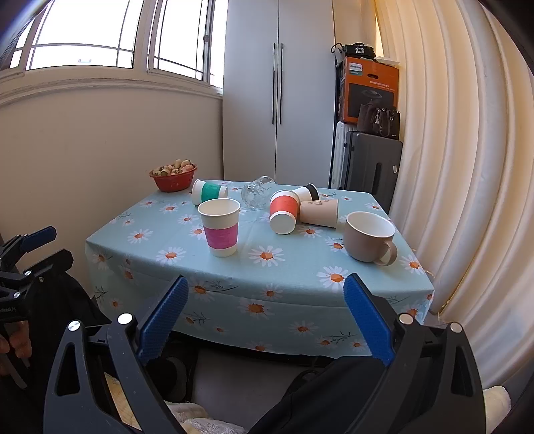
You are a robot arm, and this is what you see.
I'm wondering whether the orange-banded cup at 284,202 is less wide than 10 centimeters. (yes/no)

Yes.

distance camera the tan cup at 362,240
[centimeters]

32.0

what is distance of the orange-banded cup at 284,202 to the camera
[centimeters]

44.1

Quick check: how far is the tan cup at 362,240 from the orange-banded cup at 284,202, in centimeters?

18.8

